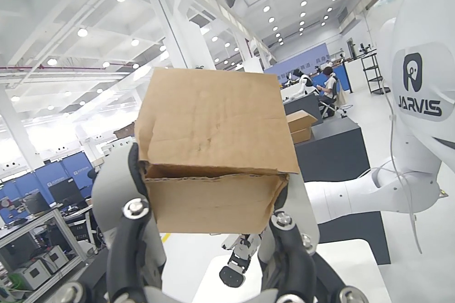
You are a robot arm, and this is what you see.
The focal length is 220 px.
> What width must the gripper clear to close on the carton at (212, 151)? Roughly is fine.
8 cm
